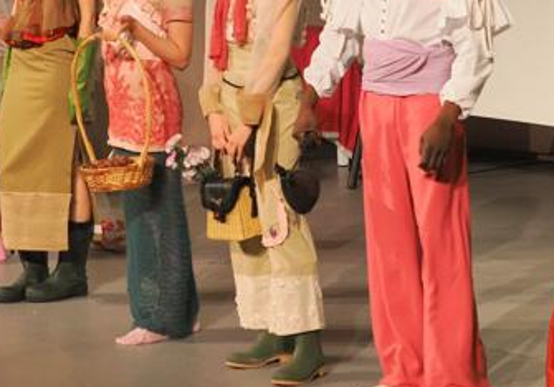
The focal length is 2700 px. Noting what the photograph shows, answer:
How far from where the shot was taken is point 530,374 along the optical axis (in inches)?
279

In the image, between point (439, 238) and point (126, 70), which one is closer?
point (439, 238)

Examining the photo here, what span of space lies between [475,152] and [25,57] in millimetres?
5166

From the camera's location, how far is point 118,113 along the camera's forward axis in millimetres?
7822

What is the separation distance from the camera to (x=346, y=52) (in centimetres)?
655

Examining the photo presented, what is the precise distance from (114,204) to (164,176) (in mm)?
3596

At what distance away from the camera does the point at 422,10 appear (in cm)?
626

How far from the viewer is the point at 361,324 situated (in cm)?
806

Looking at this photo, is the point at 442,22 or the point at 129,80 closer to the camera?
the point at 442,22

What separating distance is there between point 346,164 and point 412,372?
609 centimetres

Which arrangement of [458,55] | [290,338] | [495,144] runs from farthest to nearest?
1. [495,144]
2. [290,338]
3. [458,55]

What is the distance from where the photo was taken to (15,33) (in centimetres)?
857

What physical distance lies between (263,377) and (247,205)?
0.46 meters

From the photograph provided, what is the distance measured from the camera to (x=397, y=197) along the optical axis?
6409 mm

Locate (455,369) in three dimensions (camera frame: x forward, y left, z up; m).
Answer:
(6.43, -0.43, -0.42)

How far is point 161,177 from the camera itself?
781 centimetres

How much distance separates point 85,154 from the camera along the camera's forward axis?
9128 millimetres

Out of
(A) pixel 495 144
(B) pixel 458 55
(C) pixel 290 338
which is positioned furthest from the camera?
(A) pixel 495 144

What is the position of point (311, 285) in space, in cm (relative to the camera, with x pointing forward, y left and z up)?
(712, -9, -24)

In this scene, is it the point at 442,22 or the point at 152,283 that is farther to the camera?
the point at 152,283

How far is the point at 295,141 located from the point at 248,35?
31cm

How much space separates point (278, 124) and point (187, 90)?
18.9ft

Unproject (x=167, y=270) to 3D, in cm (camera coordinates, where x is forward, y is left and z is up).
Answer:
(784, 32, -22)
